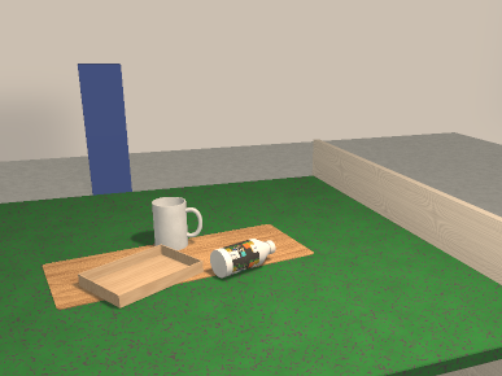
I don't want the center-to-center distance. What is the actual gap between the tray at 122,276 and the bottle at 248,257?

1.5cm

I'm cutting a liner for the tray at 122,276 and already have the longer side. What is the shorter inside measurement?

13.2cm

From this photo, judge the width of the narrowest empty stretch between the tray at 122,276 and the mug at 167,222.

2.3cm

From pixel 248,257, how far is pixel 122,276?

25.9cm

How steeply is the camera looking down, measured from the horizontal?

16 degrees

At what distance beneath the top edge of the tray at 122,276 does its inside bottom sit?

2.4cm

